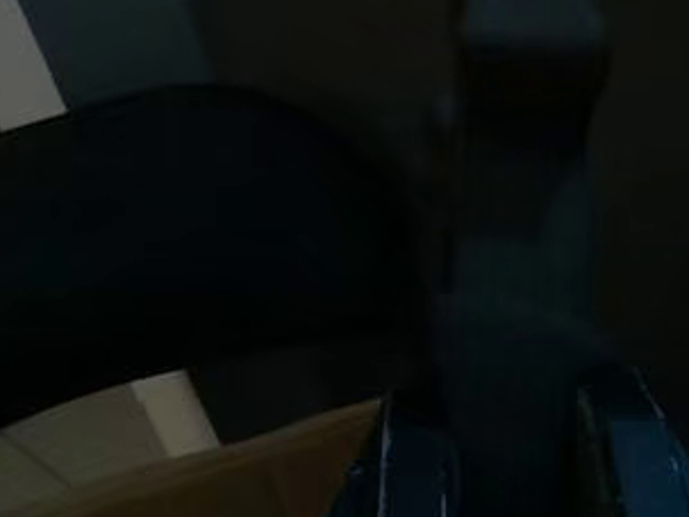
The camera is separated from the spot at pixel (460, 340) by 9 centimetres.
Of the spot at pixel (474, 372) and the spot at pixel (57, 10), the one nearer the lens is the spot at pixel (474, 372).
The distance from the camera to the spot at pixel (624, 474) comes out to 8 centimetres.
